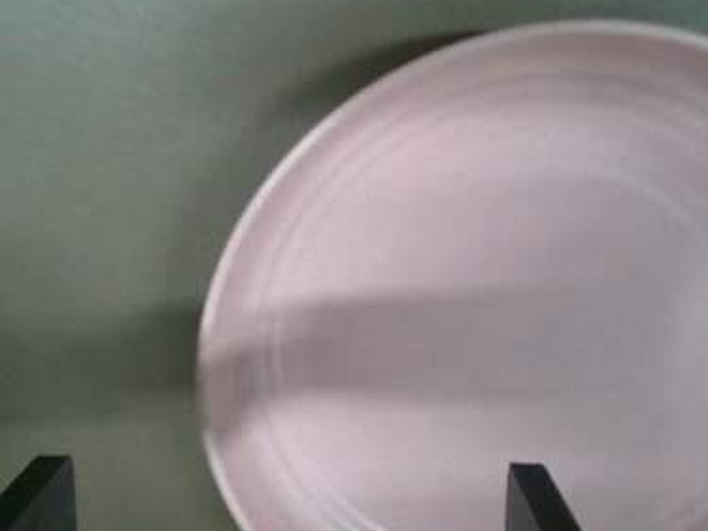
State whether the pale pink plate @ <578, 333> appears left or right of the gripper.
right

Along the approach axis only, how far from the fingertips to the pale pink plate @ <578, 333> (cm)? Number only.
5.7

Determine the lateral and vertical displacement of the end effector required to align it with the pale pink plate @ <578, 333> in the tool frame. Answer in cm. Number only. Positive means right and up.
(8.2, 2.5)

